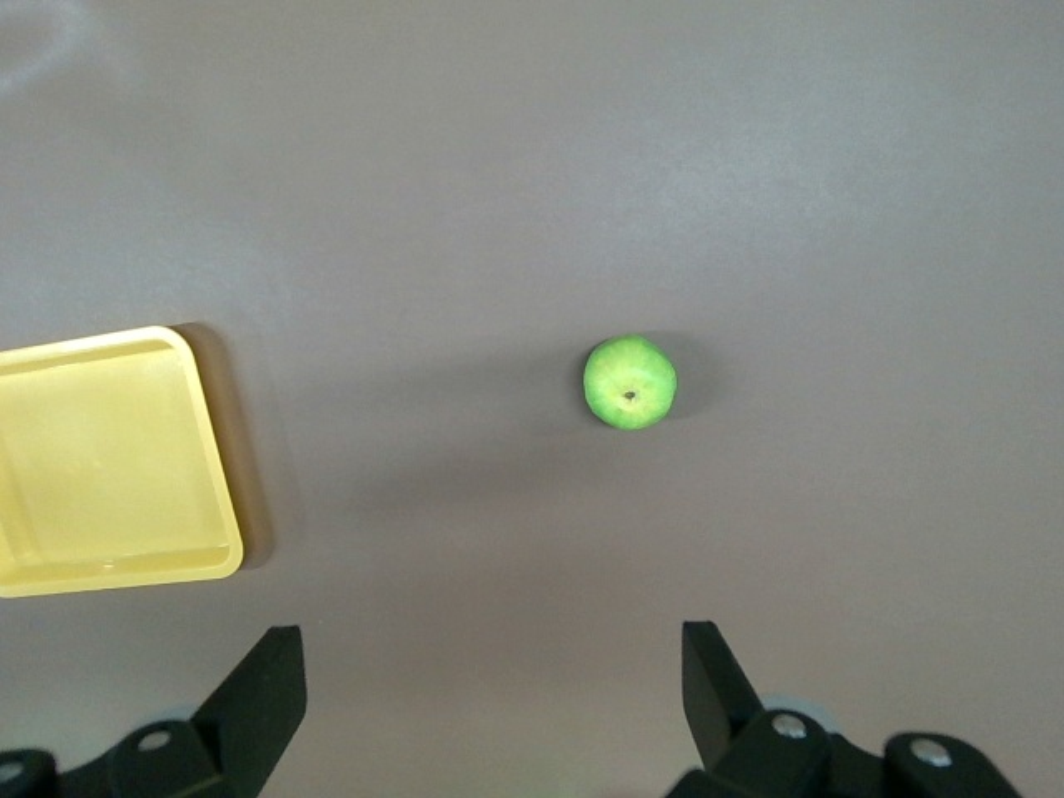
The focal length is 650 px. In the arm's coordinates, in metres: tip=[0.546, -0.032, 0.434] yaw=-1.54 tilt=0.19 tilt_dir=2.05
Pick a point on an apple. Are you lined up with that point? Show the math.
Apple: at (629, 378)
Where the gripper would land: (597, 384)
Gap right in the image ~ 0.025 m
Gap up in the image ~ 0.006 m
Image right, in the arm's axes = (cos(yaw), sin(yaw)) = (cos(-1.54), sin(-1.54)) = (0.031, -1.000)
Image up, in the arm's axes = (-sin(yaw), cos(yaw)) = (1.000, 0.031)
Move = gap right * image right + gap up * image up = 0.025 * (0.031, -1.000) + 0.006 * (1.000, 0.031) = (0.007, -0.025) m
Goal = tip + move = (0.546, -0.032) + (0.007, -0.025) = (0.553, -0.057) m
Distance to move = sqrt(0.007**2 + (-0.025)**2) = 0.026 m
Lined up (within 0.02 m)? 0.026 >= 0.02, so no
